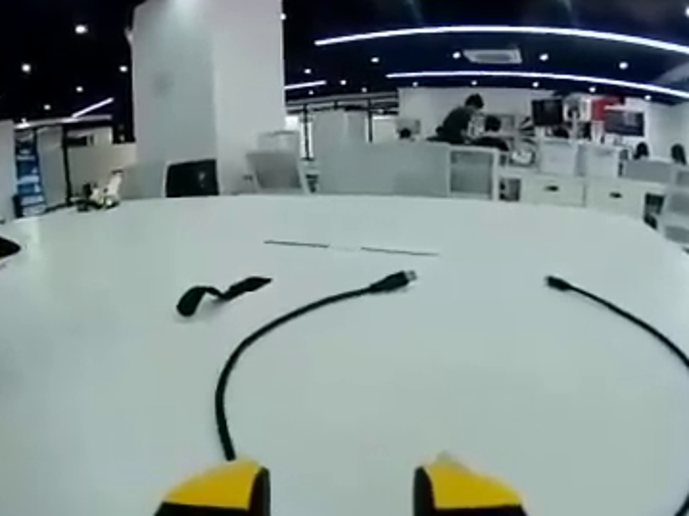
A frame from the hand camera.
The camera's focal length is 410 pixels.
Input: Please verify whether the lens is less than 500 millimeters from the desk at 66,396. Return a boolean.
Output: true
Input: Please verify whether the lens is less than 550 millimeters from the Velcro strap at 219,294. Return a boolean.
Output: true
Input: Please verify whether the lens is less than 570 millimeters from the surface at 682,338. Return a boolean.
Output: true
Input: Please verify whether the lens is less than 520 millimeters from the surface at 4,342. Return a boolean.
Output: true
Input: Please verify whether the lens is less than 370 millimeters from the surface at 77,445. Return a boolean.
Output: true
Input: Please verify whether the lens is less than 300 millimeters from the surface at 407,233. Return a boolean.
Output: false
